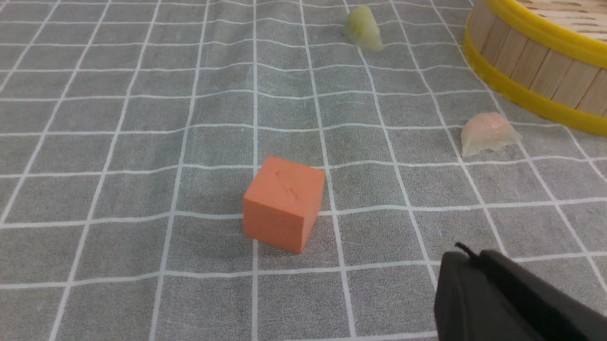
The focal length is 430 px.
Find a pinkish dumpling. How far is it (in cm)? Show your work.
Location: (489, 134)
Edge pixels: (460, 137), (512, 127)
Size in pixels = sqrt((512 - 460)**2 + (137 - 127)**2) = 53 px
Physical size ~ 4.2 cm
Depth = focal length * physical size / size in pixels = 430 * 4.2 / 53 = 34.1 cm
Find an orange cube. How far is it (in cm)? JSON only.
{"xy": [284, 203], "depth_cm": 21.8}
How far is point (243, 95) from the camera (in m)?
0.33
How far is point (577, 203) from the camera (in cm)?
28.4
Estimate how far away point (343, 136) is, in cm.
31.1
